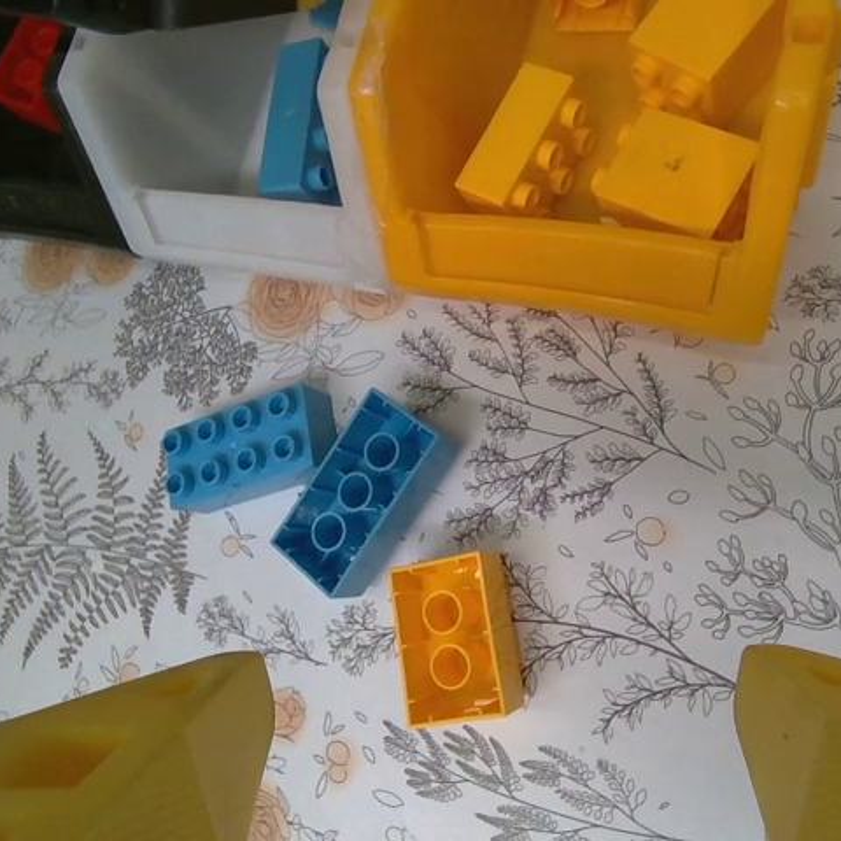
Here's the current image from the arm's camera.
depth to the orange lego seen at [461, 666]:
21 cm
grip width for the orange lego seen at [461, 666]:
4 cm
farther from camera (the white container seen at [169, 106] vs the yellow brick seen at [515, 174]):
the white container
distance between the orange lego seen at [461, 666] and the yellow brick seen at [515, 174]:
15 cm
